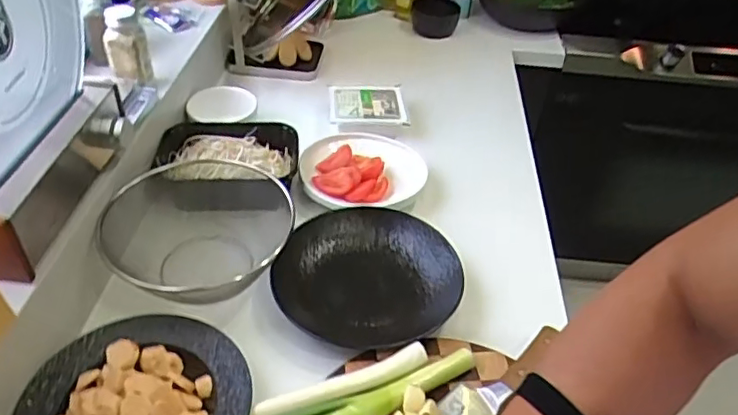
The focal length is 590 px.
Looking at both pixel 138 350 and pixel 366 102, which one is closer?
pixel 138 350

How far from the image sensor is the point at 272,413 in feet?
1.93

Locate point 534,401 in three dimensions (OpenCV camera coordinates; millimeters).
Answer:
(115, 135, 405)

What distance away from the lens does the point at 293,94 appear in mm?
1063

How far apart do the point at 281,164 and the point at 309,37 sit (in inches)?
17.77

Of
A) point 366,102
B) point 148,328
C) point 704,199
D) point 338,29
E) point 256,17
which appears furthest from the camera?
point 704,199

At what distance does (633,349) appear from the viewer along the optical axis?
39.2 centimetres

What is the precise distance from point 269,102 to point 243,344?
47.7 centimetres

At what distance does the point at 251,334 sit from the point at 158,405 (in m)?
0.15

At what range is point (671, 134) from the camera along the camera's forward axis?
4.767ft

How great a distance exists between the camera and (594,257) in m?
1.68

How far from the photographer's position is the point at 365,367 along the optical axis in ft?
2.10

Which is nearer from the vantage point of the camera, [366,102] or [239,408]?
[239,408]

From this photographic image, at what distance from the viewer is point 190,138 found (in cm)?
89.8

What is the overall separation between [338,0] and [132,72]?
1.802 feet

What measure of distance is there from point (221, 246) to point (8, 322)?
29.4 centimetres

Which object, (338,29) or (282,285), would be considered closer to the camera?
(282,285)

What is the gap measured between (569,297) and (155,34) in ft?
4.37

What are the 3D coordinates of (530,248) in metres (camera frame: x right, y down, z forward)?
(0.445, 0.113, 1.620)

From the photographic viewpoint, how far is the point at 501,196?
1.48 m

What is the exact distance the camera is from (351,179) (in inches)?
34.55

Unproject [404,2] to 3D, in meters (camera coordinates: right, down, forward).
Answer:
(0.083, -0.478, 1.394)

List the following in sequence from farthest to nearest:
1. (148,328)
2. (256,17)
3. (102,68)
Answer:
1. (256,17)
2. (102,68)
3. (148,328)
